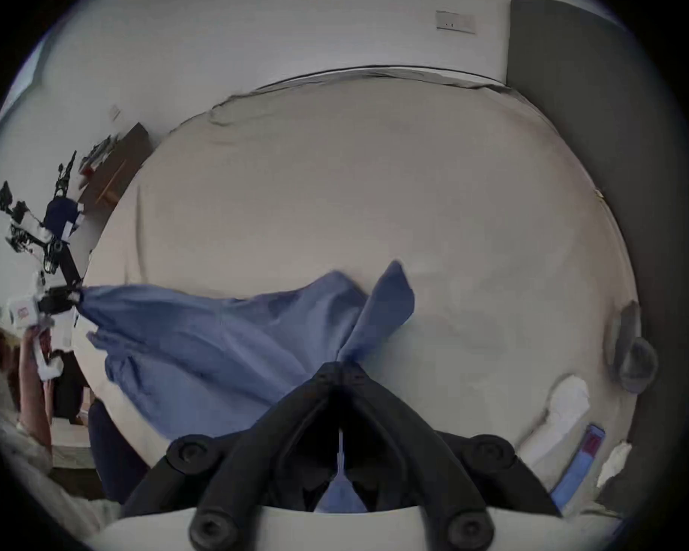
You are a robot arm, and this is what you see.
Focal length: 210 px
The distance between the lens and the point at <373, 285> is 266 millimeters.
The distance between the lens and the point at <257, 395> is 250 millimeters.
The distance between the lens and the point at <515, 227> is 257 millimeters.
